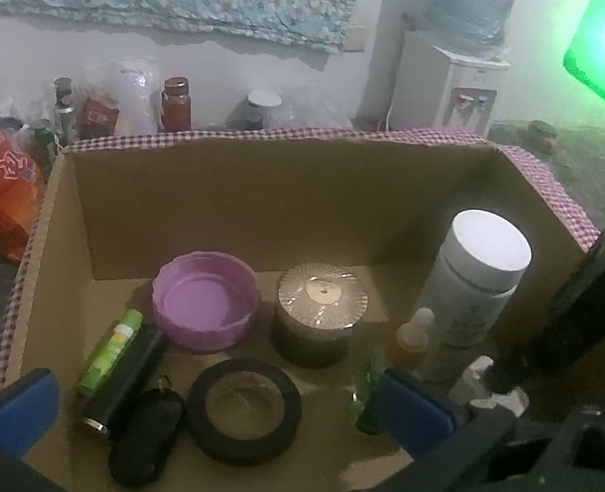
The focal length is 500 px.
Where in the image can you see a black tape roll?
(245, 410)

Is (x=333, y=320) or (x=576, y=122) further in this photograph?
(x=576, y=122)

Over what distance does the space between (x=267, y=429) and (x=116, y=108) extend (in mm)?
1288

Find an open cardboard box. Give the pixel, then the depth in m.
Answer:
(345,204), 0.361 m

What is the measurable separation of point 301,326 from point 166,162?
13.4 cm

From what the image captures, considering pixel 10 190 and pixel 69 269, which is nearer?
pixel 69 269

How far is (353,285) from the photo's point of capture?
1.033 ft

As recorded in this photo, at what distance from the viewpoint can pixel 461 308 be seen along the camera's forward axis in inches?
10.71

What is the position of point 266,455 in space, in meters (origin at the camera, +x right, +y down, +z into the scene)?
(-0.017, 0.115, 0.254)

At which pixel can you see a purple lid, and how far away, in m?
[204,300], 0.328 m

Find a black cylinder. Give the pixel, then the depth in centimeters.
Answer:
(124,381), 26.1 centimeters

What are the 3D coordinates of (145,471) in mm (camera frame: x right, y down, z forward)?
(-79, 119, 230)

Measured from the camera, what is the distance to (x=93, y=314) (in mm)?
321

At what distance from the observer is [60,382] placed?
0.728 feet

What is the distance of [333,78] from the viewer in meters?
1.556

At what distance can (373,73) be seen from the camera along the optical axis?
5.224 feet

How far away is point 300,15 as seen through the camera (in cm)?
135.6

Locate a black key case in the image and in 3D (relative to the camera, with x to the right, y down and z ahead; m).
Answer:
[145,432], at (-0.083, 0.102, 0.245)

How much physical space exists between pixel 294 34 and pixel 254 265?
120.4cm

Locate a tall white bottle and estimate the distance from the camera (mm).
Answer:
(477, 287), 262 mm

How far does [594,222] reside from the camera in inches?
61.49

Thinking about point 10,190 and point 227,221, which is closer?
point 227,221

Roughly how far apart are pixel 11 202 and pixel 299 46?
97.2 centimetres
